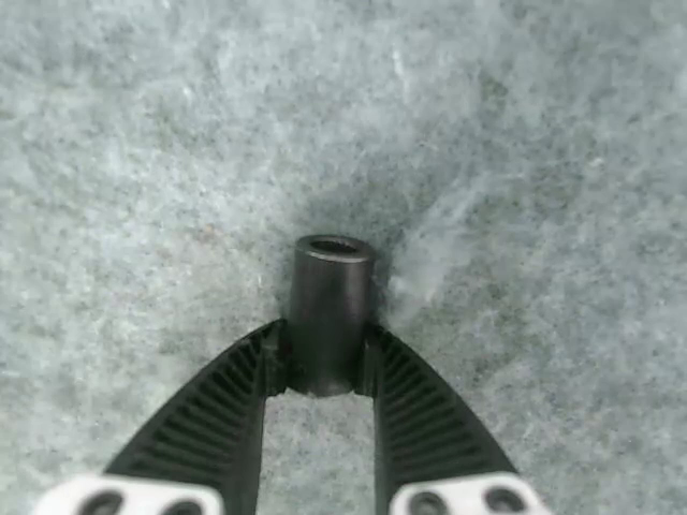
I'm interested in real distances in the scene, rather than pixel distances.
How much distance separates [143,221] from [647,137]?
119 mm

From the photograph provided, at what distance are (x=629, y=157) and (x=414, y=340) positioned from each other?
66 mm

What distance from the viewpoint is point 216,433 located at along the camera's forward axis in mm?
87

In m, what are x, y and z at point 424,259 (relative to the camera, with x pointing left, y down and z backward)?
(-0.017, 0.000, -0.118)

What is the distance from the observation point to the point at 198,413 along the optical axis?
0.297 feet

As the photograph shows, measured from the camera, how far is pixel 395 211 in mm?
116

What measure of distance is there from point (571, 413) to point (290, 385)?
2.92 inches

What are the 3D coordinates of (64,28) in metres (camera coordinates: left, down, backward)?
(0.063, -0.050, -0.106)

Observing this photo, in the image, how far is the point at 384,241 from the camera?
0.118 m

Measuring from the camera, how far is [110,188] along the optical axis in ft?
0.376

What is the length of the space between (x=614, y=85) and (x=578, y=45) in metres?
0.012

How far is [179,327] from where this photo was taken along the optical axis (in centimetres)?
12.3

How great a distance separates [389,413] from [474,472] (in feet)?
0.066

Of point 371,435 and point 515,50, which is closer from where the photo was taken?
point 515,50

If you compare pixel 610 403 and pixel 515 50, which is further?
pixel 610 403

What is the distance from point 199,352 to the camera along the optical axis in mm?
125

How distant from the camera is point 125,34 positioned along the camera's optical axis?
0.348ft

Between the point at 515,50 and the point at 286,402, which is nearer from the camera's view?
the point at 515,50

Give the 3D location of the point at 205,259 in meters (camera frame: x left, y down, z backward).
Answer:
(0.036, 0.000, -0.119)

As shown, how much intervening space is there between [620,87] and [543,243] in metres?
0.038

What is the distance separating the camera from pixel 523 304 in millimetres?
121
